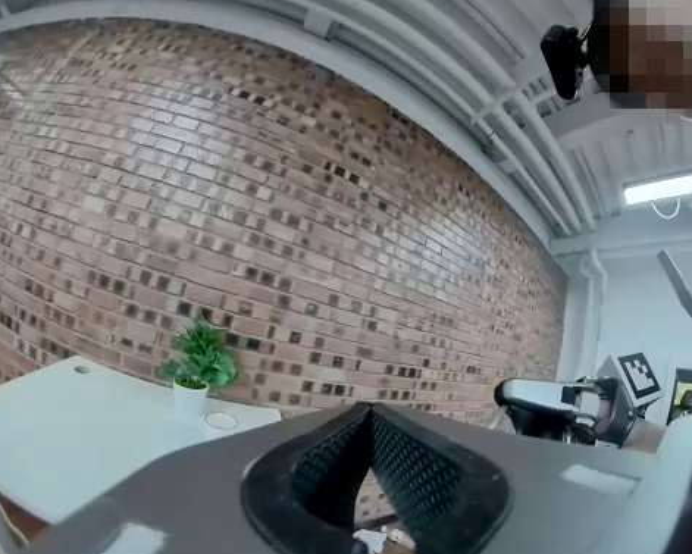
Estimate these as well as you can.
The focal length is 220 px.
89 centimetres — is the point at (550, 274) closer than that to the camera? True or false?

False.

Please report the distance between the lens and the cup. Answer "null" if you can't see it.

About 43.8 centimetres from the camera.

